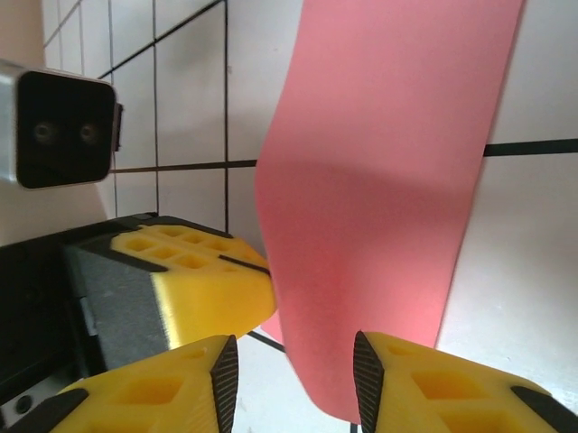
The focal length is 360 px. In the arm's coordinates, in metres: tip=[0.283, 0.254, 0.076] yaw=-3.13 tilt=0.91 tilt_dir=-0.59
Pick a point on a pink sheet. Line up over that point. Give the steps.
Pink sheet: pixel (388, 171)
Where the gripper would land: (415, 307)
Gap right in the picture ~ -0.009 m
Gap up in the picture ~ 0.053 m
Picture right, in the arm's axes = (cos(yaw), sin(yaw)) = (cos(-3.13), sin(-3.13)) = (-1.000, -0.012)
Picture up, in the arm's axes = (-sin(yaw), cos(yaw)) = (0.012, -1.000)
Move = gap right * picture right + gap up * picture up = -0.009 * (-1.000, -0.012) + 0.053 * (0.012, -1.000) = (0.010, -0.053) m
Goal = tip + move = (0.283, 0.254) + (0.010, -0.053) = (0.293, 0.201) m
Length of the move = sqrt(0.010**2 + (-0.053)**2) = 0.054 m
Lined up already (within 0.02 m)? 0.054 >= 0.02, so no
